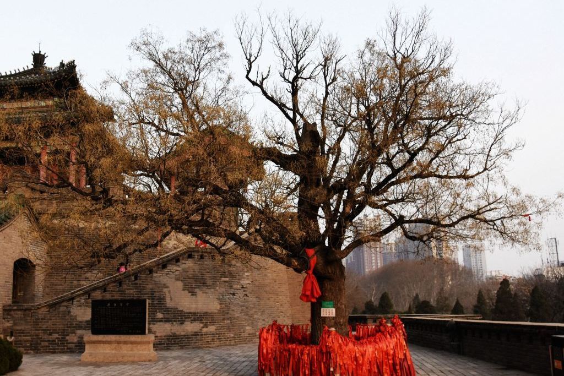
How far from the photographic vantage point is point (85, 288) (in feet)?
56.4

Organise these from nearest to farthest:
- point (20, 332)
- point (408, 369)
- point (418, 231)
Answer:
point (408, 369) < point (418, 231) < point (20, 332)

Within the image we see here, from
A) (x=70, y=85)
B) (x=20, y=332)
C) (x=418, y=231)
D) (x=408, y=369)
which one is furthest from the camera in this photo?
(x=70, y=85)

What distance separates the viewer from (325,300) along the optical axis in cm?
1144

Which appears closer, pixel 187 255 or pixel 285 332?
pixel 285 332

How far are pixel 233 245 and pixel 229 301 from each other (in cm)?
237

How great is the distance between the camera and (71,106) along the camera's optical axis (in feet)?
40.2

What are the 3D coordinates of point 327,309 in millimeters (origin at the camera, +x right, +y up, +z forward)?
(998, -2674, 11297)

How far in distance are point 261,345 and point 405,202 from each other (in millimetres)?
4352

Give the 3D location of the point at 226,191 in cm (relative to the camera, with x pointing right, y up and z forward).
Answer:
(-120, -8, 1112)

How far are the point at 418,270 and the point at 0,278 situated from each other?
201 feet

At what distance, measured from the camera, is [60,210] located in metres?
13.7

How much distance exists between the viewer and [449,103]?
10.9m

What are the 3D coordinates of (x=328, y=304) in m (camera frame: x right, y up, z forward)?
(1.03, -2.57, 11.35)

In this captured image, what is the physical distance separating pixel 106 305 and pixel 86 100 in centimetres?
586

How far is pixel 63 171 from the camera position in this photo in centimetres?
1280

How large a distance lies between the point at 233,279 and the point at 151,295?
10.9 ft

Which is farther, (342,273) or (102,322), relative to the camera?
(102,322)

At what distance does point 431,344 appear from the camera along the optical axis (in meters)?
17.1

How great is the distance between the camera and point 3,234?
17.7m

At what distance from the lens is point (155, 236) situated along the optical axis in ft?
66.8

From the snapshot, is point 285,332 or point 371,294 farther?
point 371,294

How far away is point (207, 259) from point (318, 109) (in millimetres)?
9238
